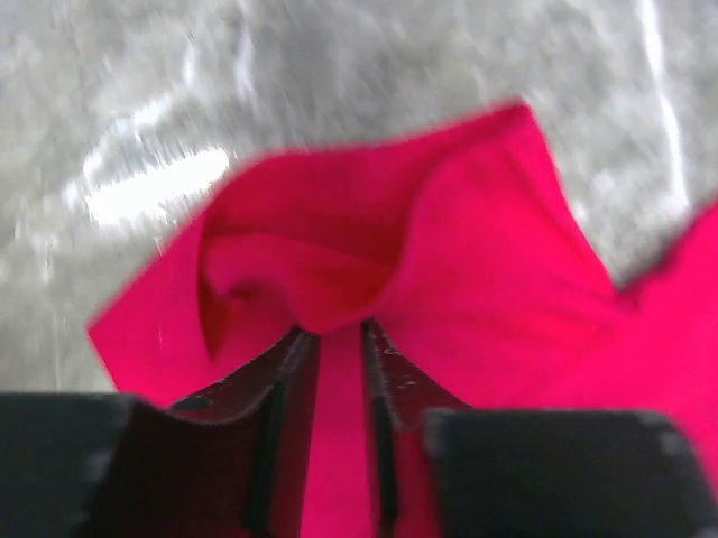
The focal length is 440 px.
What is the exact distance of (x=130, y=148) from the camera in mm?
134

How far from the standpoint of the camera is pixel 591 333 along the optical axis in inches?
7.12

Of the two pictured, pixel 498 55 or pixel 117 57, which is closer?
pixel 117 57

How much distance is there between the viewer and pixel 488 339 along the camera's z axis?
174 millimetres

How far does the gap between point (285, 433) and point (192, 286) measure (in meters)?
0.084

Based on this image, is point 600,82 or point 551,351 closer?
point 600,82

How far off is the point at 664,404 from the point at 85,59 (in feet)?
0.855

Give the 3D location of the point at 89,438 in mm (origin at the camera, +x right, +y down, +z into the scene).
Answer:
(-20, 12, 32)

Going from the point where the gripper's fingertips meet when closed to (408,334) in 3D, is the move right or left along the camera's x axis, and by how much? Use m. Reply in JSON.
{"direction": "right", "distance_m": 0.026}

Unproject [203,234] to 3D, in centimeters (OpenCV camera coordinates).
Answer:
(-5.0, -1.2, 14.3)

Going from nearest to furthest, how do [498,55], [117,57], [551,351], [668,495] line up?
[668,495]
[117,57]
[498,55]
[551,351]

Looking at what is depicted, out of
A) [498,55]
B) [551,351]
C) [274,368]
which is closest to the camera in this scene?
[274,368]

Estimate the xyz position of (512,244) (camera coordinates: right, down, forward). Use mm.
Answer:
(57, -10, 162)

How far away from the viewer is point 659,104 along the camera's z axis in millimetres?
165

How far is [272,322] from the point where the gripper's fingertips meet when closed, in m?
0.024

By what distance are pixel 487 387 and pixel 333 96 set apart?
5.00 inches

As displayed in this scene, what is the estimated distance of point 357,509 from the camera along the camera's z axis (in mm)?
187

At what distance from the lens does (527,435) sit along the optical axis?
32 millimetres

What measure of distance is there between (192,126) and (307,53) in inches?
1.68

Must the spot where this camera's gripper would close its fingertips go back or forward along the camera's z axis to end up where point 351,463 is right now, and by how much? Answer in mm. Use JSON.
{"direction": "forward", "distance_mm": 30}

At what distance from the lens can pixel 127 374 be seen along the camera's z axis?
0.150 metres

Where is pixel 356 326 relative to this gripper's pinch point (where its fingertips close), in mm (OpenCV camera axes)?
(5, 2, 12)

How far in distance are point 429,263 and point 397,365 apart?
0.068 metres

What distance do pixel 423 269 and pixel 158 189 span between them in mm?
93

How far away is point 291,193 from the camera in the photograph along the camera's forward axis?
147mm

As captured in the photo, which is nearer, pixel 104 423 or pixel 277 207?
pixel 104 423

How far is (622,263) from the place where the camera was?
0.182 metres
